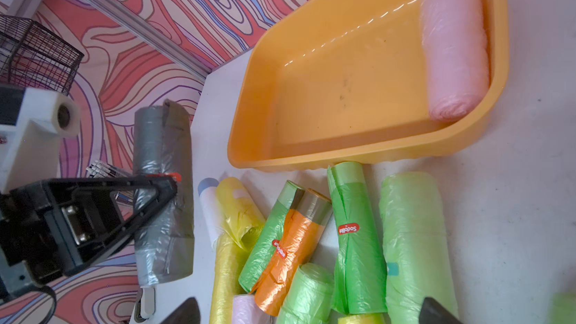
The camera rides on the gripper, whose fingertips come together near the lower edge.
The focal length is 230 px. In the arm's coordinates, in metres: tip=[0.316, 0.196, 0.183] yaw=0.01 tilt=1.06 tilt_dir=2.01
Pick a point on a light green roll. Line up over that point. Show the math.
Light green roll: pixel (303, 317)
Going straight down, the gripper lands at: (404, 307)
Gap right in the image ≈ -0.105 m
Gap up in the image ≈ -0.012 m
Image right, in the arm's axes = (cos(yaw), sin(yaw)) = (cos(0.01), sin(0.01)) = (1.000, 0.010)
Image up, in the arm's axes = (-sin(yaw), cos(yaw)) = (-0.010, 1.000)
Move = gap right · image right + gap up · image up = -0.105 · (1.000, 0.010) + (-0.012) · (-0.010, 1.000) = (-0.105, -0.013) m
Target = tip + move = (0.316, 0.196) + (-0.105, -0.013) = (0.211, 0.183) m
Distance to move = √((-0.105)² + (-0.013)²) = 0.106 m
Lined up before moving (within 0.02 m)? 0.106 ≥ 0.02, so no
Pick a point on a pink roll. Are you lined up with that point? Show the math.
Pink roll: pixel (452, 17)
Going straight down, the gripper lands at: (404, 307)
Gap right in the image ≈ 0.091 m
Gap up in the image ≈ 0.240 m
Image right, in the arm's axes = (cos(yaw), sin(yaw)) = (cos(0.01), sin(0.01)) = (1.000, 0.010)
Image up, in the arm's axes = (-sin(yaw), cos(yaw)) = (-0.010, 1.000)
Move = gap right · image right + gap up · image up = 0.091 · (1.000, 0.010) + 0.240 · (-0.010, 1.000) = (0.089, 0.241) m
Target = tip + move = (0.316, 0.196) + (0.089, 0.241) = (0.405, 0.437) m
Distance to move = √(0.089² + 0.241²) = 0.257 m
Lined up (within 0.02 m)? 0.257 ≥ 0.02, so no
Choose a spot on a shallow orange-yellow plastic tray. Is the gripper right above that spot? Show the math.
Shallow orange-yellow plastic tray: pixel (332, 102)
Going straight down, the gripper lands at: (404, 307)
Gap right in the image ≈ -0.075 m
Gap up in the image ≈ 0.263 m
Image right, in the arm's axes = (cos(yaw), sin(yaw)) = (cos(0.01), sin(0.01)) = (1.000, 0.010)
Image up, in the arm's axes = (-sin(yaw), cos(yaw)) = (-0.010, 1.000)
Move = gap right · image right + gap up · image up = -0.075 · (1.000, 0.010) + 0.263 · (-0.010, 1.000) = (-0.078, 0.262) m
Target = tip + move = (0.316, 0.196) + (-0.078, 0.262) = (0.238, 0.458) m
Distance to move = √((-0.078)² + 0.262²) = 0.273 m
Lined up (within 0.02 m)? 0.273 ≥ 0.02, so no
